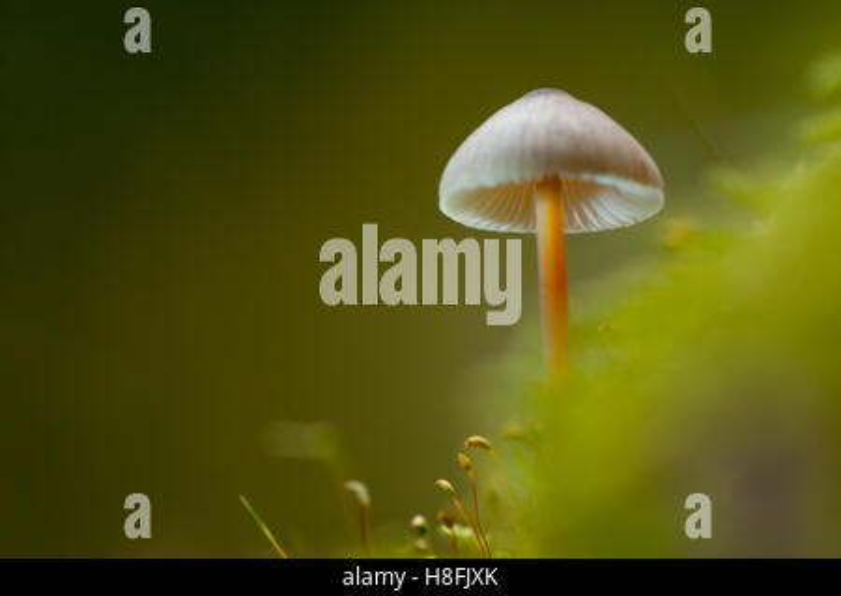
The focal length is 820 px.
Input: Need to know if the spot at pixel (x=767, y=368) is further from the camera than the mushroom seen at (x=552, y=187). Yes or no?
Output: no
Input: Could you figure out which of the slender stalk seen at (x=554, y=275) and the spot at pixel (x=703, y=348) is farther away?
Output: the slender stalk seen at (x=554, y=275)
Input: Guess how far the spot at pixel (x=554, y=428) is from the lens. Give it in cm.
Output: ~3.4cm
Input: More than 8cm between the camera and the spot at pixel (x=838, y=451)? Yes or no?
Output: no
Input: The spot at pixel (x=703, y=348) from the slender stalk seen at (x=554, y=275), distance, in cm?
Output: ~2.4cm
